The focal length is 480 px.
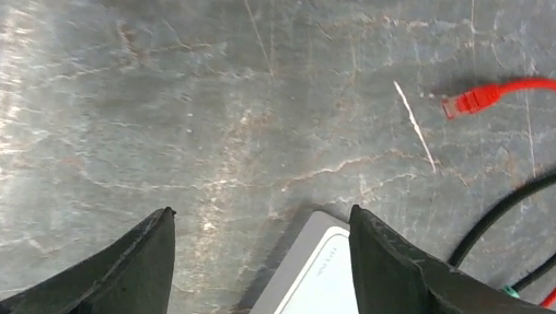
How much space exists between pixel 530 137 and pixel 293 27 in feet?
0.62

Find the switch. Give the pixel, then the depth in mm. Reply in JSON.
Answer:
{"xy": [307, 311], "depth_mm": 270}

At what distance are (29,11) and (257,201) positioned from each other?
0.14 meters

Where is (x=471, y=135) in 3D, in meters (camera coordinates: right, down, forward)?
(0.123, -0.014, 0.303)

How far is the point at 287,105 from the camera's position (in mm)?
251

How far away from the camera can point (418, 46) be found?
268 millimetres

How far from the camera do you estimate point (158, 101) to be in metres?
0.23

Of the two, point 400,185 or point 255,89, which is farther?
point 400,185

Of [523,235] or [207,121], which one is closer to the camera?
[207,121]

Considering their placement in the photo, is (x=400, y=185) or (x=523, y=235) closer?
(x=400, y=185)

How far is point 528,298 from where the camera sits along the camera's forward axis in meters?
0.38

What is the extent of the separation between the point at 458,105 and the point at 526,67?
6.6 cm

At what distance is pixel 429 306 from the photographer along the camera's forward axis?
3.00 inches

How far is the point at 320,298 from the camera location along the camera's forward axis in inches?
10.63

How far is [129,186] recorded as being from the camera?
0.23 metres

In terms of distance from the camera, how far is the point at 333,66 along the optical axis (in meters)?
0.25

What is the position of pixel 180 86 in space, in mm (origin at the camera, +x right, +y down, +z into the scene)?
(-47, -34, 228)

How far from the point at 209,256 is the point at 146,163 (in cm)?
6.6
